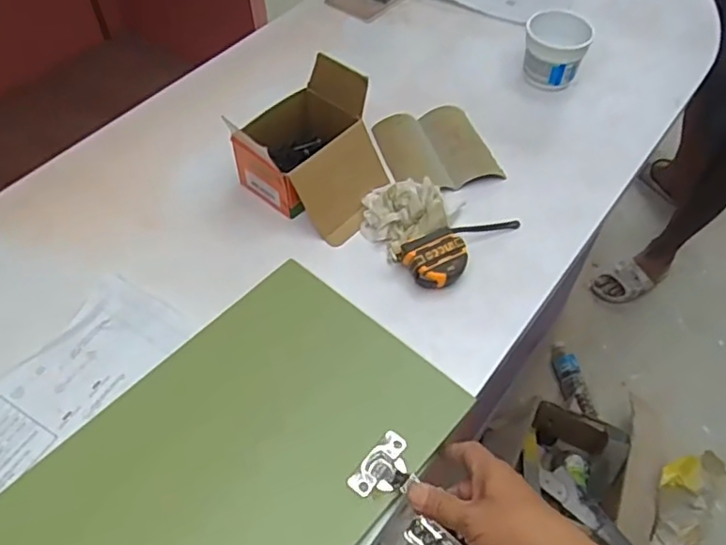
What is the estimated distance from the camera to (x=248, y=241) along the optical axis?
27.88 inches

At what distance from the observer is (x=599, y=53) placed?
0.92 metres

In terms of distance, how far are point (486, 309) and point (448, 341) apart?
0.187 feet

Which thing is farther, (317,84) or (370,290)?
(317,84)

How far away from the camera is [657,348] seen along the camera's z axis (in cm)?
161.4

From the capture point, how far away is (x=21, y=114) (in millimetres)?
2158

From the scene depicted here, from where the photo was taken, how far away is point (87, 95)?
7.543 feet

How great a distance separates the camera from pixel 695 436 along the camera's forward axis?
1486 millimetres

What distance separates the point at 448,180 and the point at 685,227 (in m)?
1.11

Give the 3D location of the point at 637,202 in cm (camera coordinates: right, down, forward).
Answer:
(81.9, -20.9, 181.4)

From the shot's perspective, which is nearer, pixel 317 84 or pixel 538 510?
pixel 538 510

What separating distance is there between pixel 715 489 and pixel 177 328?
130.4 cm

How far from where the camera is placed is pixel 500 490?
483mm

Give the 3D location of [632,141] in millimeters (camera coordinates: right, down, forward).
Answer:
(357, -174, 805)

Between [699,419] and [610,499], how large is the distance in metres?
0.38

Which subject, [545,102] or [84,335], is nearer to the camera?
[84,335]

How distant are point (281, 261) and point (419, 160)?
234mm

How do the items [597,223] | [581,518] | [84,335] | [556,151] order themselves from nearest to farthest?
1. [84,335]
2. [597,223]
3. [556,151]
4. [581,518]

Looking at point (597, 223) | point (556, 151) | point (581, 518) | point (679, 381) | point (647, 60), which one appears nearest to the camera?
point (597, 223)

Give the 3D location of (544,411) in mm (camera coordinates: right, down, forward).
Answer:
(408, 311, 1373)

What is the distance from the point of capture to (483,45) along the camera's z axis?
3.030 feet

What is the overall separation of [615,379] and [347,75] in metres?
1.24

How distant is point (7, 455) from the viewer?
1.861ft
